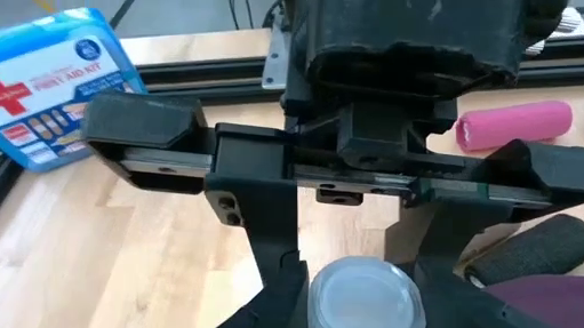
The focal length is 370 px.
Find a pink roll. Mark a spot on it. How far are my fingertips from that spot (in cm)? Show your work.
Where the fingertips would meet: at (362, 272), depth ≈ 11.0 cm
Pink roll: at (538, 120), depth ≈ 36.9 cm
Forward = object depth - fingertip depth = 36.9 - 11.0 = 25.9 cm
Right of the fingertips ≈ 20.2 cm
Down from the fingertips ≈ -10.7 cm
Total distance = sqrt(forward^2 + right^2 + down^2) = sqrt(25.9^2 + 20.2^2 + (-10.7)^2) = 34.5 cm
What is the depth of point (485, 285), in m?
0.28
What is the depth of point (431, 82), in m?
0.10
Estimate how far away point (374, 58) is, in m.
0.09
